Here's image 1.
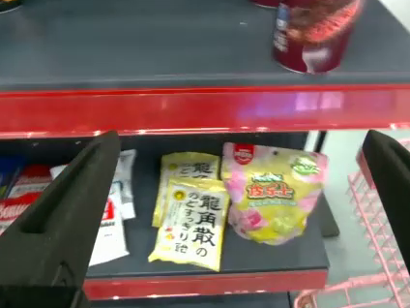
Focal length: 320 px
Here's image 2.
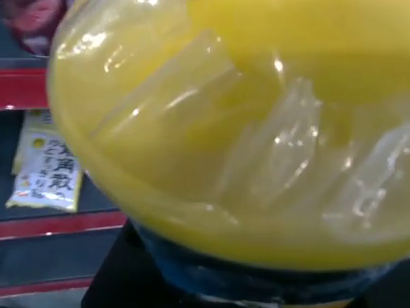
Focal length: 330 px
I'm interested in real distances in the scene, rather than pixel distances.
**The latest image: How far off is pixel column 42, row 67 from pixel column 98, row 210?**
From pixel column 98, row 210 to pixel column 42, row 67 it is 42cm.

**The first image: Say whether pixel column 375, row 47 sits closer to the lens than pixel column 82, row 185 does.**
no

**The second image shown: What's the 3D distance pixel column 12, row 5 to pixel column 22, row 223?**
The distance from pixel column 12, row 5 to pixel column 22, row 223 is 52cm.

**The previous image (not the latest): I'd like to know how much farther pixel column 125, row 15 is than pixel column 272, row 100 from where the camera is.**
The depth of pixel column 125, row 15 exceeds that of pixel column 272, row 100 by 10cm.

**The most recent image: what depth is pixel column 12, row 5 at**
Pixel column 12, row 5 lies at roughly 28cm from the camera.

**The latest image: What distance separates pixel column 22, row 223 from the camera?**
Seen from the camera, pixel column 22, row 223 lies at a depth of 68cm.

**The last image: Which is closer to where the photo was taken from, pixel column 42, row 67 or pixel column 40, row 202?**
Depth-wise, of pixel column 42, row 67 and pixel column 40, row 202, the nearer is pixel column 42, row 67.

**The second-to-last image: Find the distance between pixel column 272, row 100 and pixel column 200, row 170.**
Pixel column 200, row 170 lies at a distance from pixel column 272, row 100 of about 45cm.

